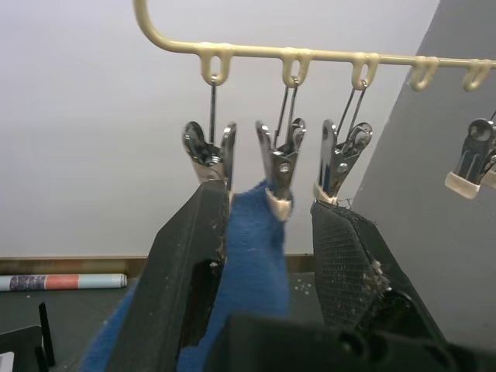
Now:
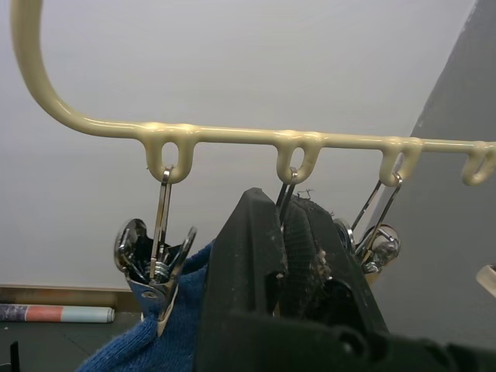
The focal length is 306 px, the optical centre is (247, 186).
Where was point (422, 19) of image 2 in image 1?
out of view
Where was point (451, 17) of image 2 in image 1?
out of view
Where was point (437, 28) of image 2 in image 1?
out of view
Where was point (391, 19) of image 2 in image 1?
out of view
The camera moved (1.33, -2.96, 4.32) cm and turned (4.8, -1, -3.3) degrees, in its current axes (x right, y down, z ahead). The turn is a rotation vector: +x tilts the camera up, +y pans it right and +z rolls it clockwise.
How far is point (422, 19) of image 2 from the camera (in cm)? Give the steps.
In image 1: out of view, so can't triangulate
Depth by eye ≈ 55.7 cm
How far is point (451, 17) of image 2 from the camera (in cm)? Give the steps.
In image 1: out of view, so can't triangulate
Depth by eye ≈ 55.8 cm
